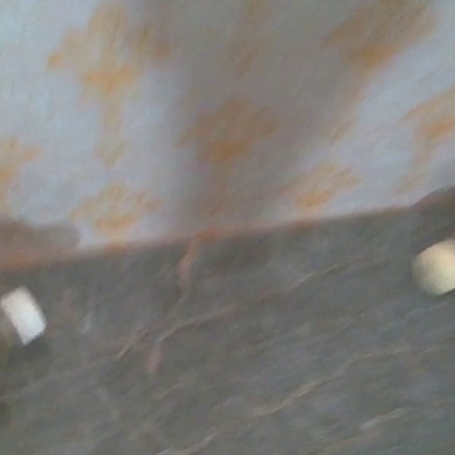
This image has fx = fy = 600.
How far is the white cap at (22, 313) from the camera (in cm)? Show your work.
Physical span ≈ 3.1 cm
Opposite edges: (10, 293), (38, 337)
Span in pixels = sqrt((38 - 10)^2 + (337 - 293)^2) = 52 px
Distance from the camera = focal length * physical span / span in pixels = 600 * 3.1 / 52 = 35.8 cm
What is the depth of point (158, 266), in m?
0.421
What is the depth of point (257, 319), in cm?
40.2
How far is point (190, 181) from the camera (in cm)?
38.6
